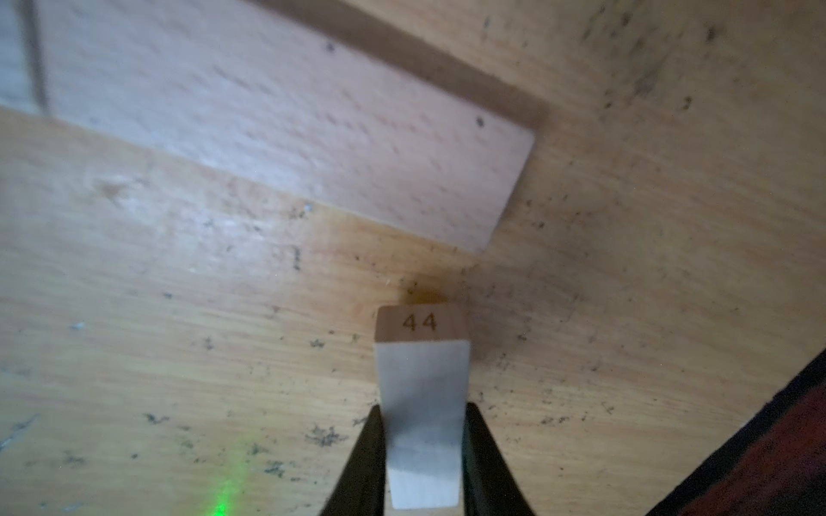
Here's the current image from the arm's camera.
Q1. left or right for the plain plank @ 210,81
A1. left

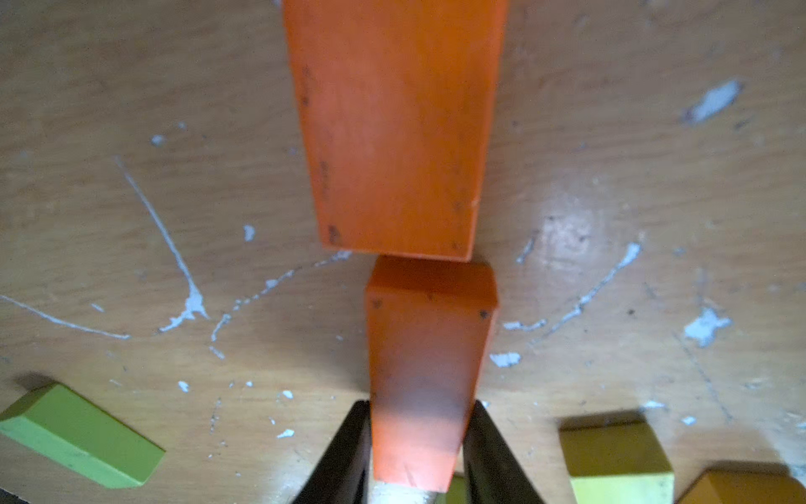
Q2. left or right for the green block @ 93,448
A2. left

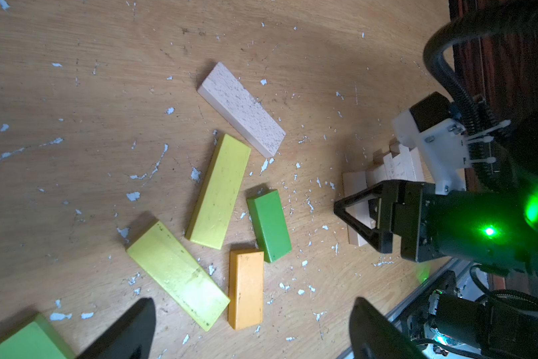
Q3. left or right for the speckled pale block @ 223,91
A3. left

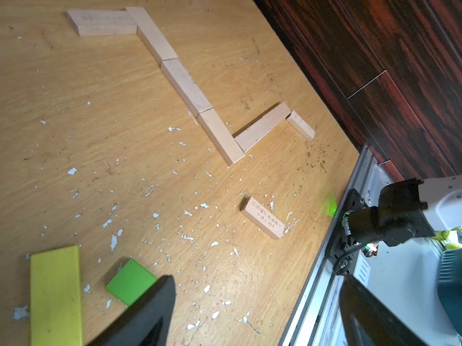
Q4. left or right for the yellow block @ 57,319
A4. left

